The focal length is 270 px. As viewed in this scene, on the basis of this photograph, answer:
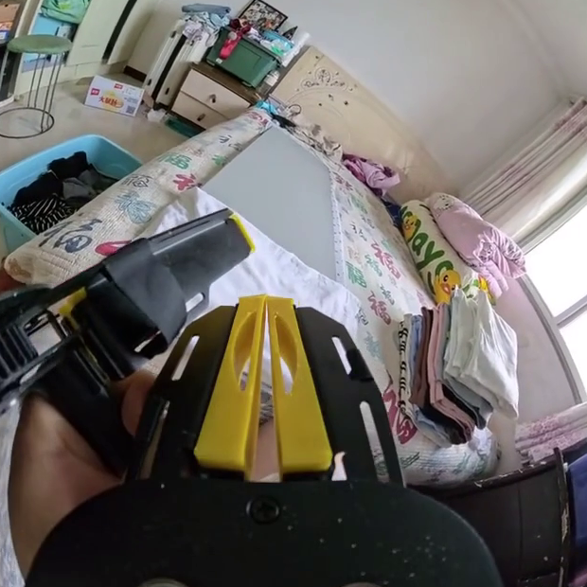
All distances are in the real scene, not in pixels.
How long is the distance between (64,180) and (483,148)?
4.175m

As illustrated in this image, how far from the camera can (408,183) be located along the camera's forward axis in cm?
307.9

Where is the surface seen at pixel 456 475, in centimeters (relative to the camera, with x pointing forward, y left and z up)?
(111.5, -93.1, -98.3)

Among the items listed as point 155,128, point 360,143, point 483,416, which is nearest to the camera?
point 483,416

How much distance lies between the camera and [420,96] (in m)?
2.455

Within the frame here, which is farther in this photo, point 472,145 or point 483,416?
point 472,145

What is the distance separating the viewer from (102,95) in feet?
5.218

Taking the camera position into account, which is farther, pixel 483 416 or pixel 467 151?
pixel 467 151

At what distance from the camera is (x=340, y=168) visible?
249.4 cm

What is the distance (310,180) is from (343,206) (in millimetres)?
304

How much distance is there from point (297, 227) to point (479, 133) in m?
3.314

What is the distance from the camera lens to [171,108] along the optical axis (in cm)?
211.3

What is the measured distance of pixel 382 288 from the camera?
1.336 m

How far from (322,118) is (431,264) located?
6.479 ft

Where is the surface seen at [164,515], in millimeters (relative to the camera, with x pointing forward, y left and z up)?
(39, 26, -45)

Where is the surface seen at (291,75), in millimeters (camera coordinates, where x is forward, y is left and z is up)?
(2353, -21, 2354)

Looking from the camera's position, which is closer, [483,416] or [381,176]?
[483,416]

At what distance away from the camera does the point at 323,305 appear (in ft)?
2.682

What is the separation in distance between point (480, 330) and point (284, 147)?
162.0cm

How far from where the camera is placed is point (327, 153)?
2438 millimetres

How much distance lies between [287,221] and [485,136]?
3410 mm

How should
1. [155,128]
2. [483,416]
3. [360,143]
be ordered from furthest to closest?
[360,143], [155,128], [483,416]

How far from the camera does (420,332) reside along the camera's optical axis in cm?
111.0
